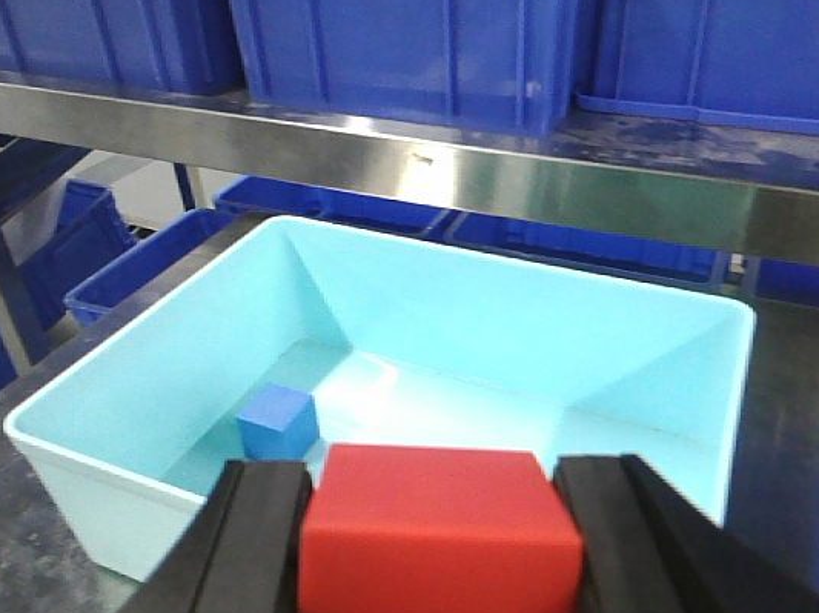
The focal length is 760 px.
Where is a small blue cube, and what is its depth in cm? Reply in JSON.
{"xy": [277, 421], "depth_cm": 44.9}
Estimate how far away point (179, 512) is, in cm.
33.5
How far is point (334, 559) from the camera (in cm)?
9.2
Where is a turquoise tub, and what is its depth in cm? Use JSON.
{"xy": [77, 421], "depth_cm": 40.3}
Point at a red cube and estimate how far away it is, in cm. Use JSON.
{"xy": [437, 535], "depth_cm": 9.2}
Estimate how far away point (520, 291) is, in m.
0.477
